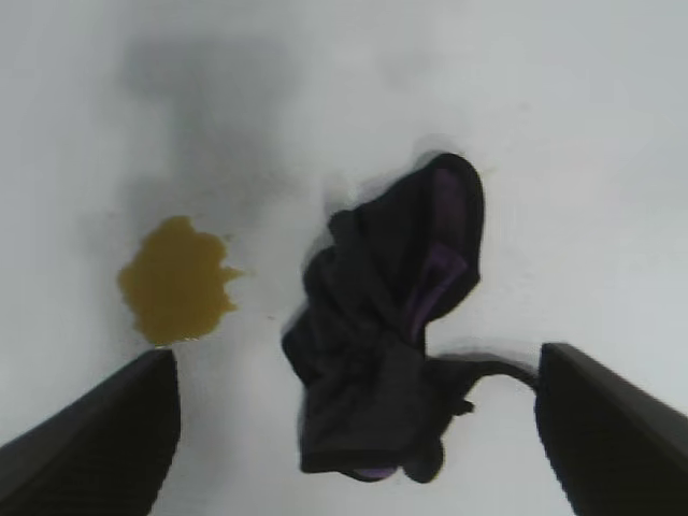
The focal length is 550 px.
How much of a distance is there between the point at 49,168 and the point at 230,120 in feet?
0.35

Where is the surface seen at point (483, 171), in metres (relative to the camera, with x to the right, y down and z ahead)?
(0.061, -0.033, 0.247)

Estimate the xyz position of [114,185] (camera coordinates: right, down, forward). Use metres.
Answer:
(-0.123, -0.032, 0.292)

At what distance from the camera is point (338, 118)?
26.4cm

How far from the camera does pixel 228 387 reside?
0.28 meters

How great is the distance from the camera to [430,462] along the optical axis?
0.797 ft

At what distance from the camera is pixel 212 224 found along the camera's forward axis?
27.8 cm

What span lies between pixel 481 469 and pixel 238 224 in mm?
161

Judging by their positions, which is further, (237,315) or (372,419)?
(237,315)

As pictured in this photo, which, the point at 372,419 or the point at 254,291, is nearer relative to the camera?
the point at 372,419

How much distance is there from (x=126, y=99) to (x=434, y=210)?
6.89 inches

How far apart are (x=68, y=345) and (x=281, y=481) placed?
13.4 cm

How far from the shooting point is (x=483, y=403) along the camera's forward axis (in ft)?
0.80

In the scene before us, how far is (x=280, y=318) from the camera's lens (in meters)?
0.27

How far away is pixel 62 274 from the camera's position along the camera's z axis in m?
0.30

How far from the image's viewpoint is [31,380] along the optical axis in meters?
0.30

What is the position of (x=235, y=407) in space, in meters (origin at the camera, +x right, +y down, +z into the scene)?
(-0.055, 0.081, 0.274)

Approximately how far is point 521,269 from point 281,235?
0.11 m

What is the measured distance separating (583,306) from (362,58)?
0.493 feet

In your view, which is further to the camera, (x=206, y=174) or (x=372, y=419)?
(x=206, y=174)

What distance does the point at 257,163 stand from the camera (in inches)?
10.76
